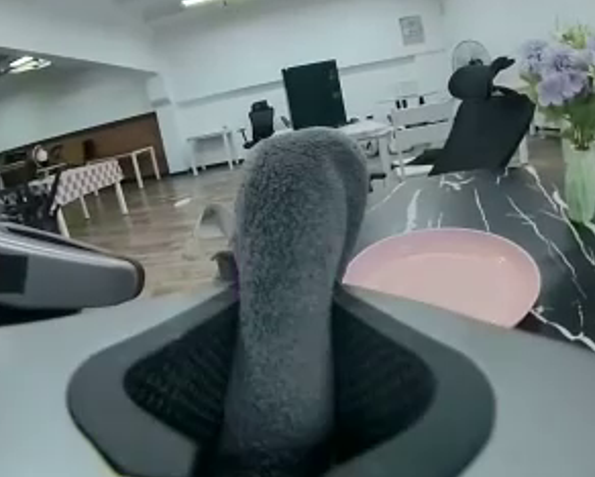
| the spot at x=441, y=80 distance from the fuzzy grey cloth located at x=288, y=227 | 6.07 m. |
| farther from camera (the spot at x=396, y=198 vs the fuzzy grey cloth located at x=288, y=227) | The spot at x=396, y=198. |
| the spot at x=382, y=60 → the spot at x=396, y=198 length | 5.17 m. |
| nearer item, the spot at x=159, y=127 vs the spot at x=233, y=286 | The spot at x=233, y=286. |
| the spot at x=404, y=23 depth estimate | 4.43 m. |
